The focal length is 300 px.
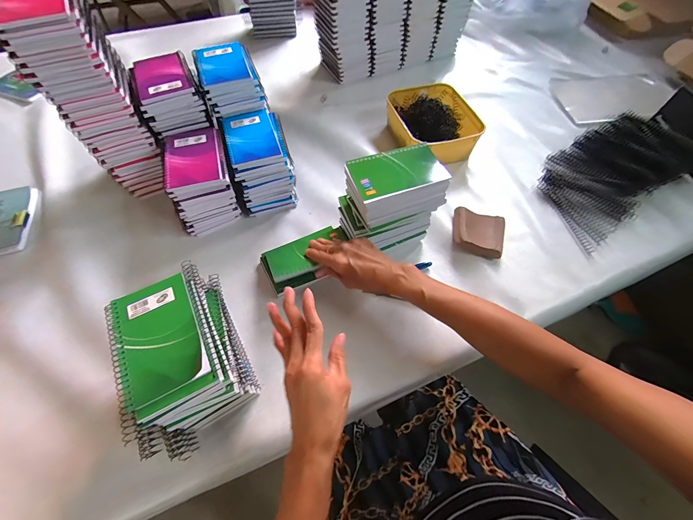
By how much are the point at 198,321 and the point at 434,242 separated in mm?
387

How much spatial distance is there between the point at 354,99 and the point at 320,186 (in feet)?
1.063

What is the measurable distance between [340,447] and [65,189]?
28.99 inches

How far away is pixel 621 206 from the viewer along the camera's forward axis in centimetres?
55.2

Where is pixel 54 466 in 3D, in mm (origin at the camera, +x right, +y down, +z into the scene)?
(-347, 246, 352)

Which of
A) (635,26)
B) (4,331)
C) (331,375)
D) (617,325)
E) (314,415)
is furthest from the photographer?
(617,325)

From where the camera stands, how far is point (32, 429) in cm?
37.3

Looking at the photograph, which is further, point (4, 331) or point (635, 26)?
point (635, 26)

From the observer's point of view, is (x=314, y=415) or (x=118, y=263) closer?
(x=314, y=415)

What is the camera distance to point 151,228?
55.7cm

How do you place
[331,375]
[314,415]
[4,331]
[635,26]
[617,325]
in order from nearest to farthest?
[314,415]
[331,375]
[4,331]
[635,26]
[617,325]

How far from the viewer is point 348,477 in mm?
507

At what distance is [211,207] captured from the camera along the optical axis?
498 mm

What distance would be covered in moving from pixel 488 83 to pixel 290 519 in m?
1.025

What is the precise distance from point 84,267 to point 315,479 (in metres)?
0.506

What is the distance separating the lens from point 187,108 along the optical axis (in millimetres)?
505

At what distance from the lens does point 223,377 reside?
308mm

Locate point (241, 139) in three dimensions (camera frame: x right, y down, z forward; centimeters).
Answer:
(-17.8, -20.3, 50.1)

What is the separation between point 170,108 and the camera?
492 millimetres

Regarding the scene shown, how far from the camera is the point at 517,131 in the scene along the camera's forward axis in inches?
29.16

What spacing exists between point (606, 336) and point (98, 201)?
1.826m

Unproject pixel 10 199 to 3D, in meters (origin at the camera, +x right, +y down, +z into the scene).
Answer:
(-0.644, -0.117, 0.568)

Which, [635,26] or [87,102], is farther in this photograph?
[635,26]
